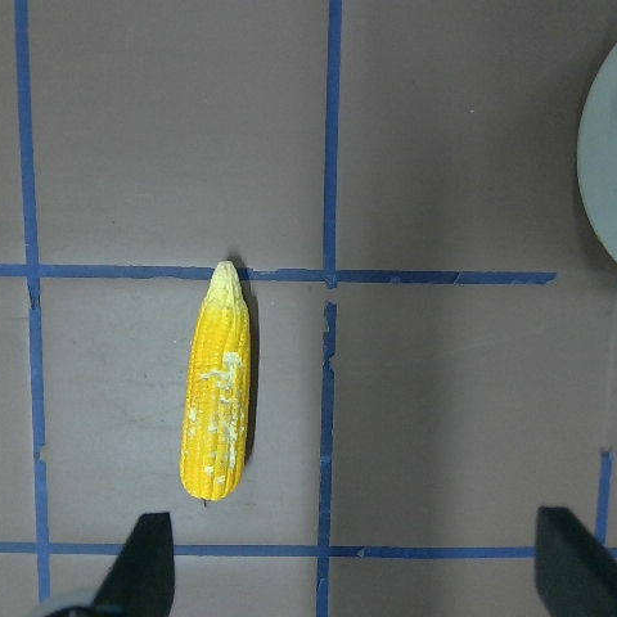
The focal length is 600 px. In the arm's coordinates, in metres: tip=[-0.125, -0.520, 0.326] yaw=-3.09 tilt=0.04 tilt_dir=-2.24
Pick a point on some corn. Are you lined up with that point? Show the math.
Corn: at (216, 397)
Going straight down, the gripper lands at: (311, 346)
Gap right in the image: about -0.074 m
Gap up in the image: about -0.030 m
Image right, in the arm's axes = (cos(yaw), sin(yaw)) = (cos(-3.09), sin(-3.09)) = (-0.999, -0.052)
Image up, in the arm's axes = (-sin(yaw), cos(yaw)) = (0.052, -0.999)
Move = gap right * image right + gap up * image up = -0.074 * (-0.999, -0.052) + (-0.030) * (0.052, -0.999) = (0.072, 0.034) m
Target = tip + move = (-0.125, -0.520) + (0.072, 0.034) = (-0.053, -0.486) m
Distance to move = sqrt(0.072^2 + 0.034^2) = 0.080 m
Lined up (within 0.02 m)? 0.080 >= 0.02, so no
